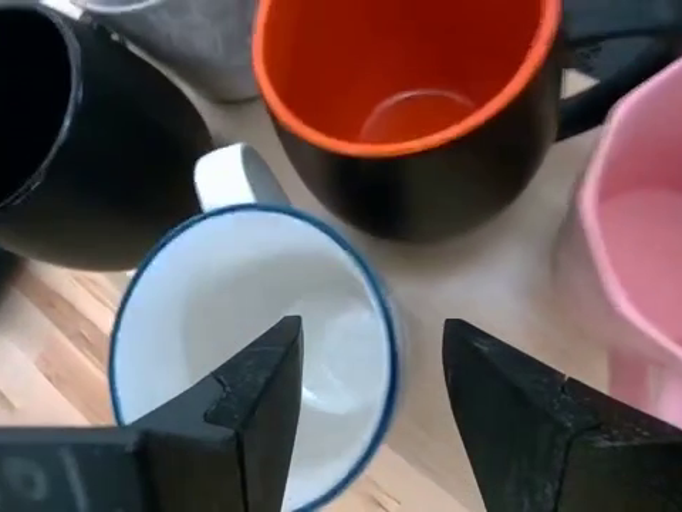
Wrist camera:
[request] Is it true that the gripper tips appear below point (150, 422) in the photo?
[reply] Nope.
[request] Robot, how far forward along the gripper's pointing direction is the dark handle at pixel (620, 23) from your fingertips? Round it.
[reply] 5 centimetres.
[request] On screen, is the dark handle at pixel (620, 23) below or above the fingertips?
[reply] Above.
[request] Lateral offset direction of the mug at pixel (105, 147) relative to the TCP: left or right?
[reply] Left.
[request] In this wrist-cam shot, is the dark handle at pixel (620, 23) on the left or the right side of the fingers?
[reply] Right.
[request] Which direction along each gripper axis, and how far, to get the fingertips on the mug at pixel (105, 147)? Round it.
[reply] Left 9 centimetres, up 4 centimetres, forward 7 centimetres.
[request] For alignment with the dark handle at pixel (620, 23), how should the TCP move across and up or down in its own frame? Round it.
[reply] Right 7 centimetres, up 7 centimetres.
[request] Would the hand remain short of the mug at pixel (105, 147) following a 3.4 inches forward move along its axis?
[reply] Nope.
